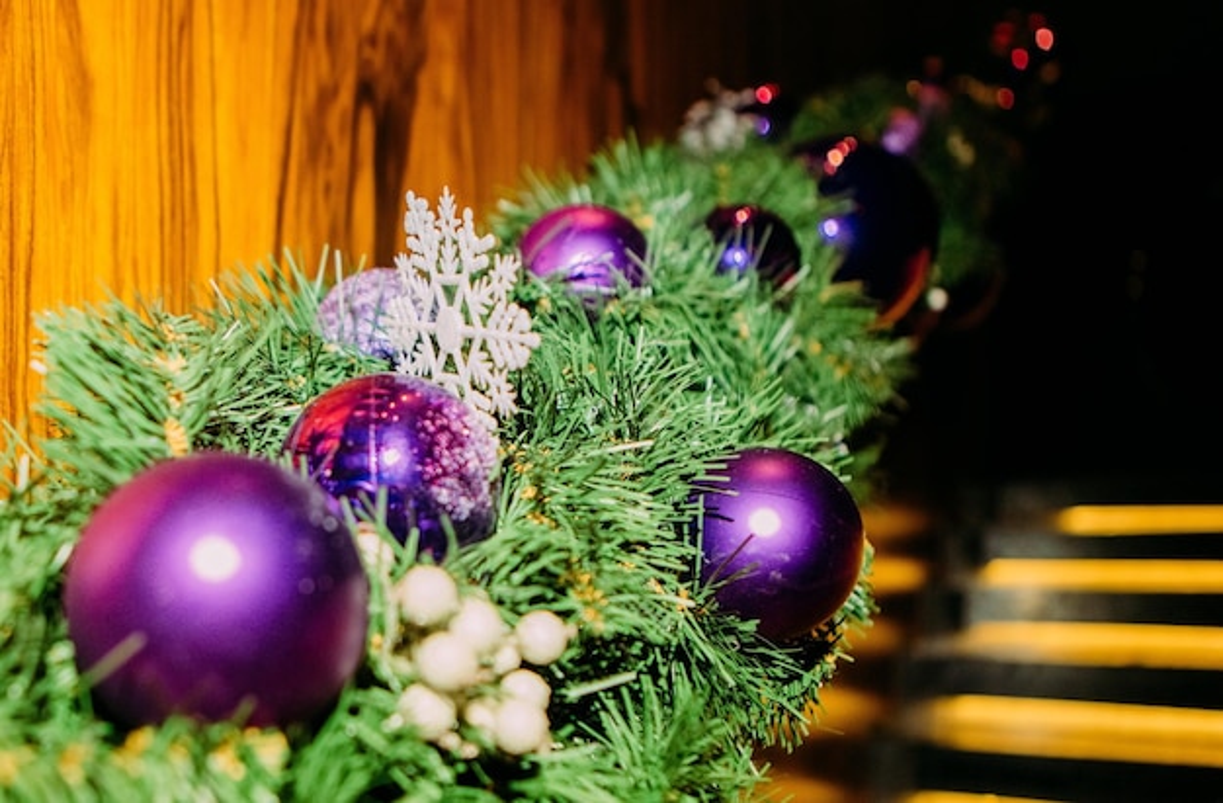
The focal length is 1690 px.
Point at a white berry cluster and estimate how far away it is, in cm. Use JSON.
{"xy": [473, 667], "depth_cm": 47.4}
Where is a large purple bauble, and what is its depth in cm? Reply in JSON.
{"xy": [217, 596], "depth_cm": 43.1}
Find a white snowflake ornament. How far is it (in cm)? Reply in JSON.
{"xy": [458, 309], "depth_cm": 58.7}
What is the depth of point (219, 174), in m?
0.761
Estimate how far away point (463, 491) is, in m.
0.520
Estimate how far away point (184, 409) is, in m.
0.513
